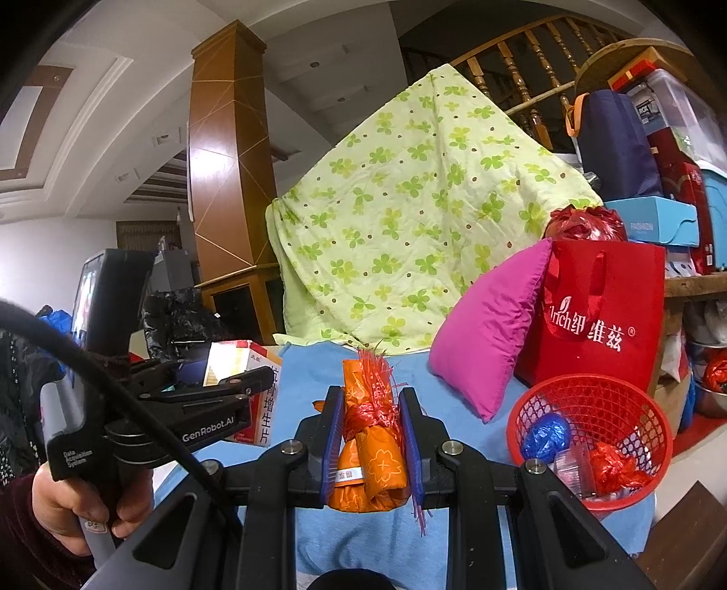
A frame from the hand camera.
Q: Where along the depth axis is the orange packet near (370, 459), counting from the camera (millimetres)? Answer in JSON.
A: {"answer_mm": 100}
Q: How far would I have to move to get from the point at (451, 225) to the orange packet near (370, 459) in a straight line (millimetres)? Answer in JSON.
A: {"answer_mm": 1059}
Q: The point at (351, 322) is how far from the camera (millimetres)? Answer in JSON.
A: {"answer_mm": 1179}
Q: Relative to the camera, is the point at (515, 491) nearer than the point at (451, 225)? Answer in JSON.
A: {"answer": true}
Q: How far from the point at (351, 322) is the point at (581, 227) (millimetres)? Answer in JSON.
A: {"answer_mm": 928}
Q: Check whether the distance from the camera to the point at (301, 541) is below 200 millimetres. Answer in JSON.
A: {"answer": false}
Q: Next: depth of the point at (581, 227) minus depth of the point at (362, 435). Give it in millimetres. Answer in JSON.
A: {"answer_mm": 322}
